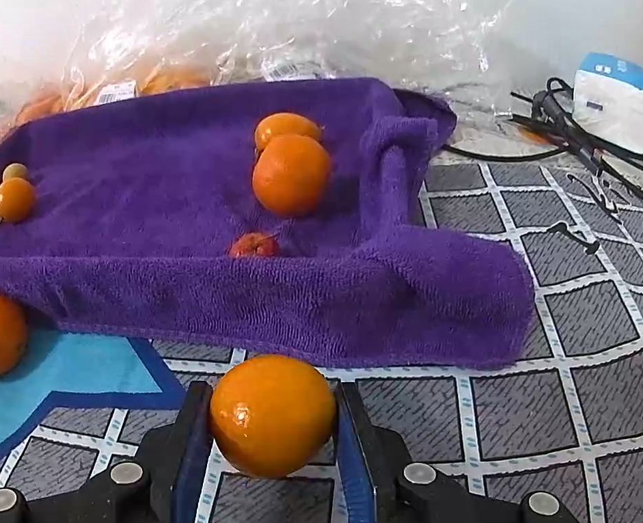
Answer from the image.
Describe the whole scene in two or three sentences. A purple cloth with several orange fruits on it lies on a grey and white patterned sheet. An orange fruit sits between the two black gripper jaws at the bottom of the view. Clear plastic bags are at the back, and black cables and a white and blue packet are at the upper right.
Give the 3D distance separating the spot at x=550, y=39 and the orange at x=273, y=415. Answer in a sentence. The vector from the spot at x=550, y=39 to the orange at x=273, y=415 has a length of 49.6 centimeters.
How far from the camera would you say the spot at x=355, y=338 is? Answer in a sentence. In this image, the depth of the spot at x=355, y=338 is roughly 14.8 centimeters.
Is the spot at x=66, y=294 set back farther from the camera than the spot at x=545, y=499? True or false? true
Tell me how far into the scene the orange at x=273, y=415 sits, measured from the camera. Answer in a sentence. Looking through the camera, the orange at x=273, y=415 is about 9.5 centimeters away.
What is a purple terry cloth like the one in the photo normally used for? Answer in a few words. Drying or wiping things
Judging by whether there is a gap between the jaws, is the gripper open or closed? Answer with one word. Open
